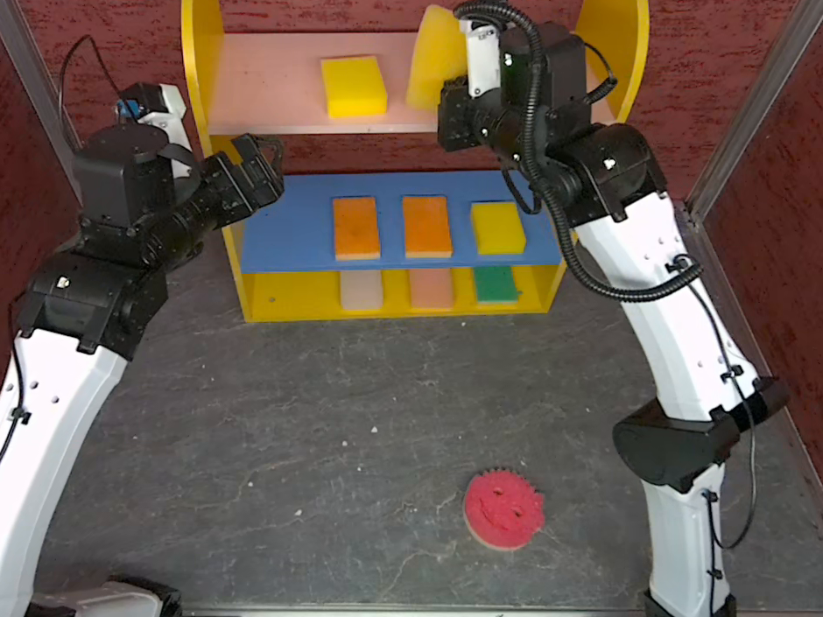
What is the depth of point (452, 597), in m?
0.80
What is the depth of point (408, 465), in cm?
90.8
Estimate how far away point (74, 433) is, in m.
0.44
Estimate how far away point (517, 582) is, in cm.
80.6
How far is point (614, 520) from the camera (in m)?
0.87
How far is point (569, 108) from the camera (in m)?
0.52
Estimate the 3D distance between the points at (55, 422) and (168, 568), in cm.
49.6
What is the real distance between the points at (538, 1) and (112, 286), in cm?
78.2
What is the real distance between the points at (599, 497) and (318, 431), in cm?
40.8
